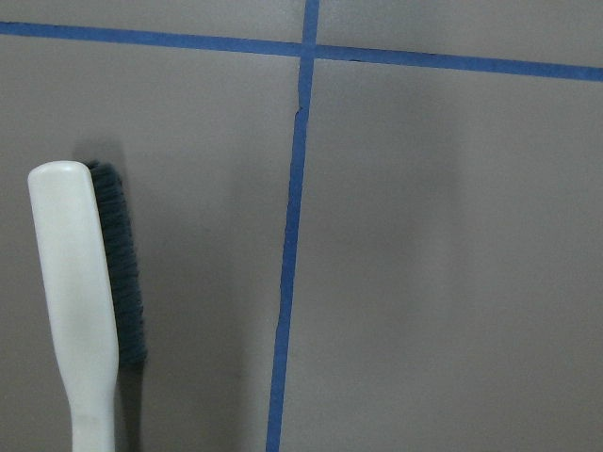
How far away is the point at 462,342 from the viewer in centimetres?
32.2

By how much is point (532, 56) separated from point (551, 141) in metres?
0.064

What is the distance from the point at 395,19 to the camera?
1.044 ft

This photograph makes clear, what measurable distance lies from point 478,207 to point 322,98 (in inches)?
5.50

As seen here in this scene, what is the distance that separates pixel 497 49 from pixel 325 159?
0.149 metres

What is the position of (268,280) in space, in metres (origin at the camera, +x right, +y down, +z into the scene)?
(-0.026, 0.041, 0.324)

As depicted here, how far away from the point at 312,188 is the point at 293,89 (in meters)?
0.074

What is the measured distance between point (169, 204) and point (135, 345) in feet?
0.354

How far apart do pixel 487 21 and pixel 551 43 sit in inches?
1.96

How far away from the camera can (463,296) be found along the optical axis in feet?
1.056

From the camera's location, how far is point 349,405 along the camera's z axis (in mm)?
324

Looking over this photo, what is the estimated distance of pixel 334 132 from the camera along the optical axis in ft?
1.052

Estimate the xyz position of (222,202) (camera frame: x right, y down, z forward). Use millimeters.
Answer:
(-59, -16, 323)

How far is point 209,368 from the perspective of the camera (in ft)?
1.067

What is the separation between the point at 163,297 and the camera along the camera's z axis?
32.5cm

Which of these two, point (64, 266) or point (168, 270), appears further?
point (168, 270)

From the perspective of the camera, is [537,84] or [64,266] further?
[537,84]

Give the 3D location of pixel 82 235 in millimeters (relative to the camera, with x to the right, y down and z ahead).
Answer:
(-149, 8, 295)

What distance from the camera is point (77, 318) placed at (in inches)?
11.81

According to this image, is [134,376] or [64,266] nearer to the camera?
[64,266]

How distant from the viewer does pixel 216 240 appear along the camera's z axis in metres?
0.324
